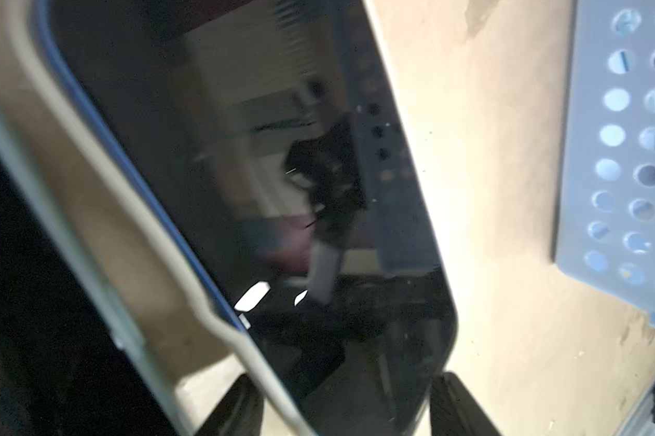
pointing at the gray-edged phone seen at x=246, y=160: required horizontal and vertical move
A. left: 1.0 in, then down: 2.3 in
B. right: 1.0 in, then up: 2.3 in
C. right: 1.0 in, then down: 2.3 in
D. left: 1.0 in, then up: 2.3 in
D

depth from camera for the gray-edged phone seen at x=246, y=160
A. 3.2 in
B. 1.6 in
A

